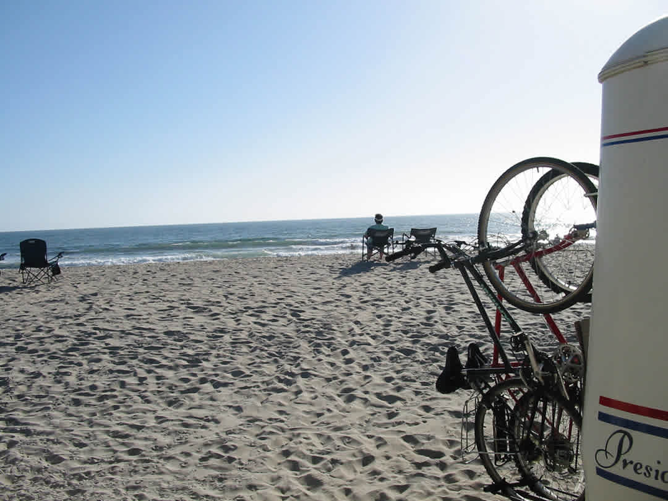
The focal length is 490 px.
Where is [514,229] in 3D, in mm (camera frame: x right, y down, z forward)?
(1106, -131, 3004)

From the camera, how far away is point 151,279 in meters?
12.5

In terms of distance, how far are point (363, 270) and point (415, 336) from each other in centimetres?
656

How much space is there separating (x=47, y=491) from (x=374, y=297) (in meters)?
6.41

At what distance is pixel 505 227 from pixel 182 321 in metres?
5.74

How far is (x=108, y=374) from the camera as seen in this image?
531 centimetres

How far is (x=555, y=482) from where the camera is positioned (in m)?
2.98

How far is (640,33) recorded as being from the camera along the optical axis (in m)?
1.65

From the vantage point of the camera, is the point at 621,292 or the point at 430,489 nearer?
the point at 621,292

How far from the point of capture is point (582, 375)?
2227mm

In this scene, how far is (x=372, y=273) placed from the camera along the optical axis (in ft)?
40.4

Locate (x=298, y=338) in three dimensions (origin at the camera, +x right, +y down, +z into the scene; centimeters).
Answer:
(-48, 118, 655)

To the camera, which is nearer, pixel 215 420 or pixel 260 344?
pixel 215 420

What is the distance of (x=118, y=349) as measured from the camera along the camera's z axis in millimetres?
6156

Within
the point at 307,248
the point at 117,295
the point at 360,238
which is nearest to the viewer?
the point at 117,295

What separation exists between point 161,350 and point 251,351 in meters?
1.13

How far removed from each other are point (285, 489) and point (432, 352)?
2986 millimetres

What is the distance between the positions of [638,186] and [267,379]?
4.21 m

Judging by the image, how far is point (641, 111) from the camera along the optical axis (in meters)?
1.64

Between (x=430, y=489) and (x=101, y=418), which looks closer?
(x=430, y=489)

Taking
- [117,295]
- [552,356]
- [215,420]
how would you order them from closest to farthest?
[552,356]
[215,420]
[117,295]

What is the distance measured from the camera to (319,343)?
20.6 ft

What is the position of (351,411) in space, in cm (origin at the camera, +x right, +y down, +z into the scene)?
(16, 141, 431)
